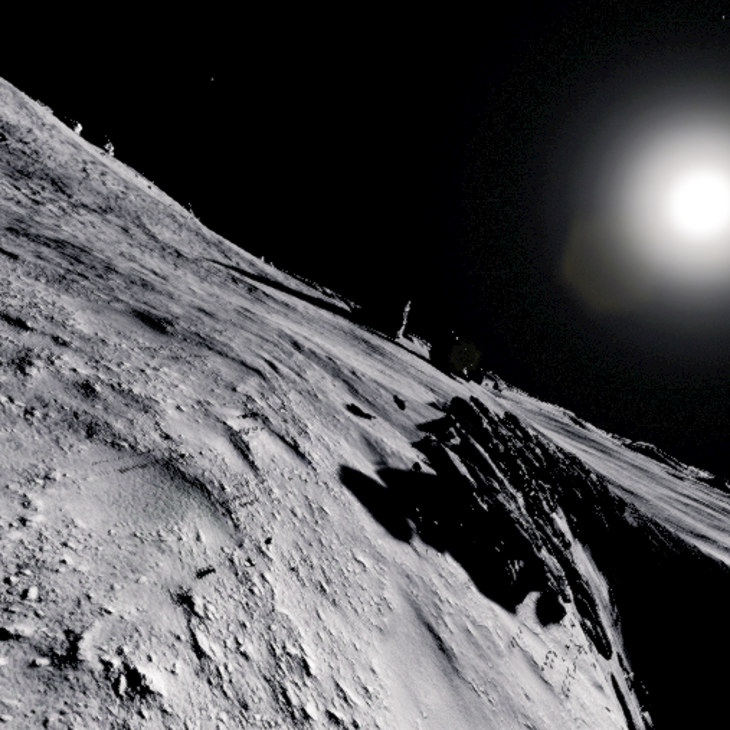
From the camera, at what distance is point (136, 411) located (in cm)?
378

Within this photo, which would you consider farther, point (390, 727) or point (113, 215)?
point (113, 215)

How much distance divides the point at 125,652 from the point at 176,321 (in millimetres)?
6960

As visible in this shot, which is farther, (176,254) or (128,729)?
(176,254)

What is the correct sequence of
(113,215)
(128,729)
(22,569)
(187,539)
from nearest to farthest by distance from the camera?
1. (128,729)
2. (22,569)
3. (187,539)
4. (113,215)

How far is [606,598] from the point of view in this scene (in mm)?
21902

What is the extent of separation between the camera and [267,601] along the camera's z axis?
2687 millimetres

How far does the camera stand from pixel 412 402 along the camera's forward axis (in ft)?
48.6

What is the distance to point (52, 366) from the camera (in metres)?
3.88

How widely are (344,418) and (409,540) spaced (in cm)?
334

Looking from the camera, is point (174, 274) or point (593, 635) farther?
point (174, 274)

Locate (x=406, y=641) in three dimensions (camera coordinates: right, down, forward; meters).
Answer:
(0.36, 2.35, 3.72)

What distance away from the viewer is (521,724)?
3.93 metres

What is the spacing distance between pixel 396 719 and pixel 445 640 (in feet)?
4.90

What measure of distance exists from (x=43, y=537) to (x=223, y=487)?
1.33 metres

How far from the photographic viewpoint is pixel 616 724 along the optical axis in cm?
548

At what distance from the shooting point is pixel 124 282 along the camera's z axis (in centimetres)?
1010

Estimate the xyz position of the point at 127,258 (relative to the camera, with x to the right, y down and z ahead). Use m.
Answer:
(-8.23, -3.63, 17.17)

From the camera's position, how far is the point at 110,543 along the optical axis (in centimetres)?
222

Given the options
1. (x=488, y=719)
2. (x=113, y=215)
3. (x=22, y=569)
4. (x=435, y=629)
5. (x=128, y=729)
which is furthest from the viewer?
(x=113, y=215)

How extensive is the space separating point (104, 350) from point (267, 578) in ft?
10.4

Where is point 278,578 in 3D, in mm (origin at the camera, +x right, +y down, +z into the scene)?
(-562, 1412, 2994)

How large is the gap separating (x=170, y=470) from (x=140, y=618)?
1.34 meters
